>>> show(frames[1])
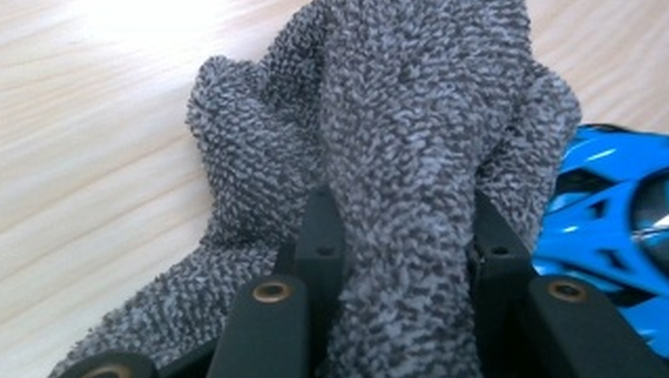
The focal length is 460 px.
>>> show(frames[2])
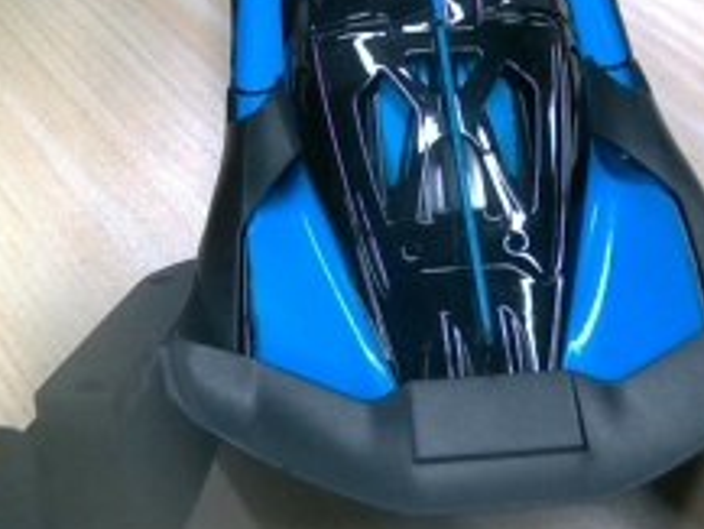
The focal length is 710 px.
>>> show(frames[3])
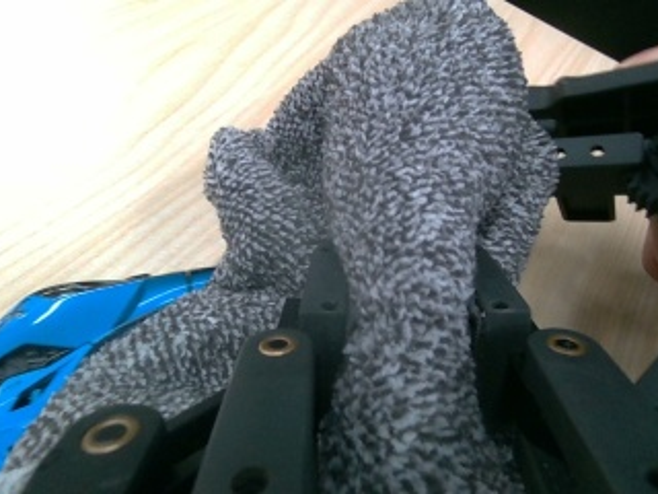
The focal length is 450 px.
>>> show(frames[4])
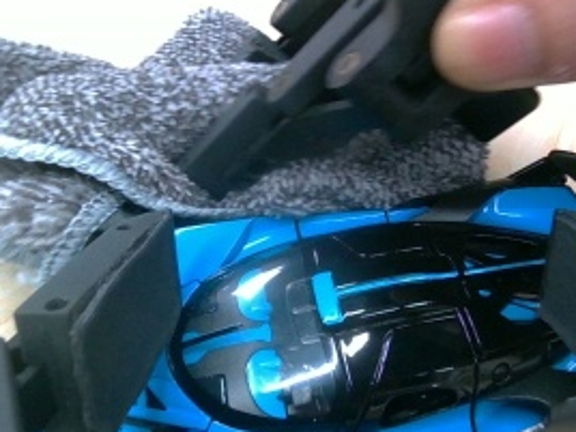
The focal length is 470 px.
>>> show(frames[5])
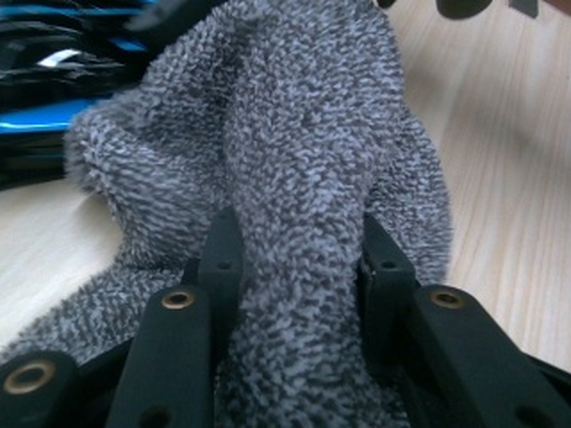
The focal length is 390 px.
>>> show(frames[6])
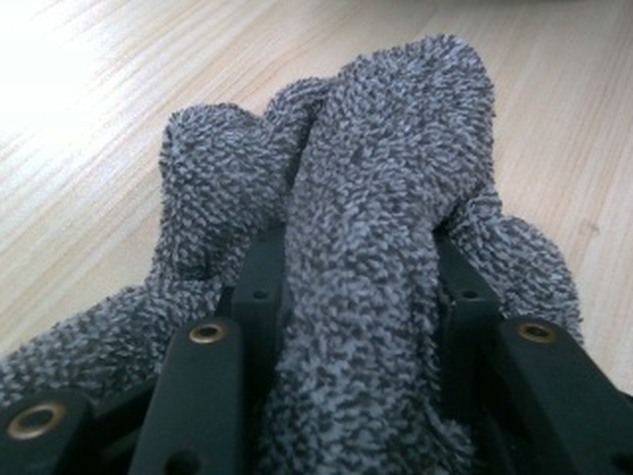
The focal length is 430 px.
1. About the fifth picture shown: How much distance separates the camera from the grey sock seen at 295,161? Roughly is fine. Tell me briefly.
Maybe 3 inches.
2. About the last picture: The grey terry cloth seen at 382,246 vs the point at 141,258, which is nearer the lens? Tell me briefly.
Going with the grey terry cloth seen at 382,246.
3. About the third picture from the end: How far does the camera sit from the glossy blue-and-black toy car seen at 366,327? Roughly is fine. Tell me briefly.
Depth: 4 inches.
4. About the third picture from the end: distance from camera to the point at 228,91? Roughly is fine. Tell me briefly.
Maybe 5 inches.
